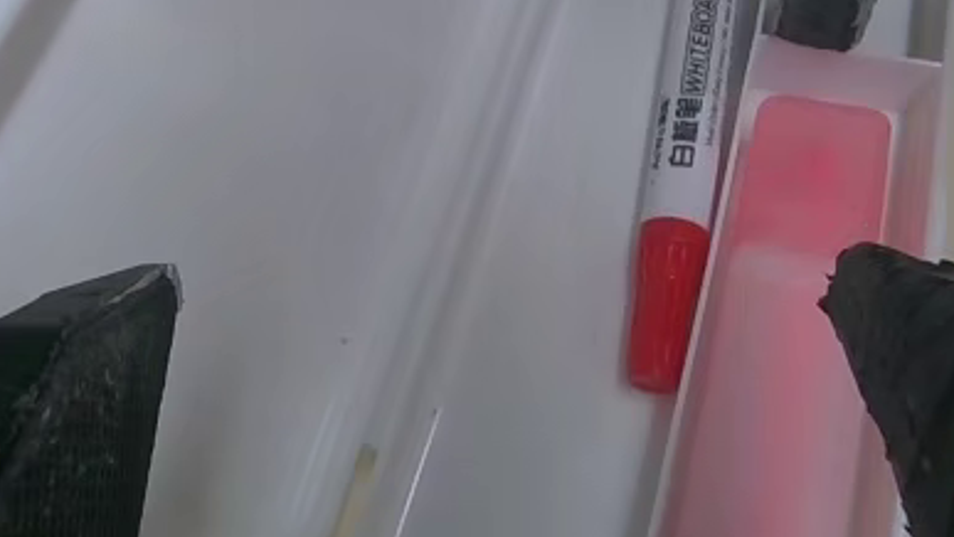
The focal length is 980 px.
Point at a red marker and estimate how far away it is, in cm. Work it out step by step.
Location: (693, 70)
Endpoints: (655, 125), (721, 134)
Span in the image = sqrt((721 - 655)**2 + (134 - 125)**2) = 67 px
Real span ~ 1.3 cm
Depth = focal length * real span / span in the image = 980 * 1.3 / 67 = 19.0 cm
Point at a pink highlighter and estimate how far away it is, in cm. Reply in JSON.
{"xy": [770, 442], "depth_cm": 16.7}
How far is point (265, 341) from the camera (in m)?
0.16
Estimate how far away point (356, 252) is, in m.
0.18
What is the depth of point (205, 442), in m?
0.15
